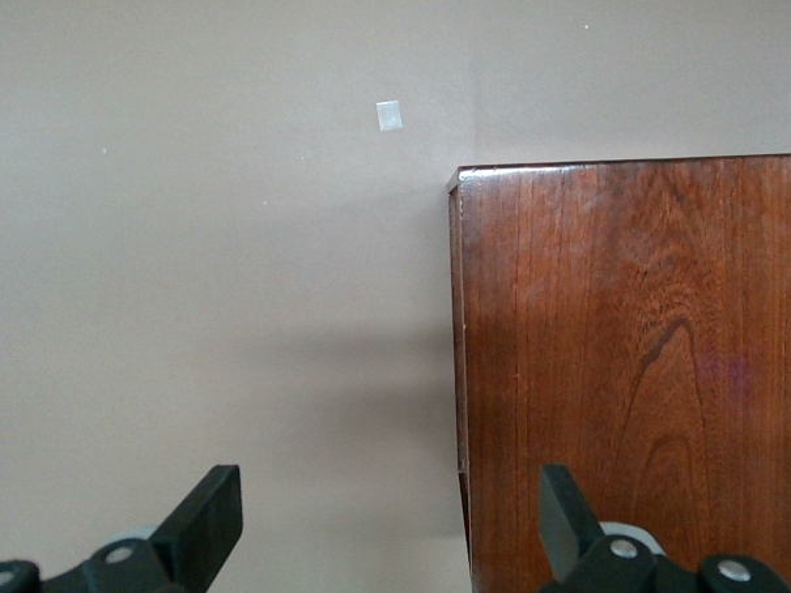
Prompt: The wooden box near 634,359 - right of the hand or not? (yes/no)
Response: Yes.

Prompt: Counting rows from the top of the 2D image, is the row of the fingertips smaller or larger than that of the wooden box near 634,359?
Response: Larger.

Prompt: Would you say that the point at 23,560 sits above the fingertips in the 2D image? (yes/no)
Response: No.

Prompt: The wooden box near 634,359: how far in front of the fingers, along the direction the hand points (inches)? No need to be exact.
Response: 8 in.

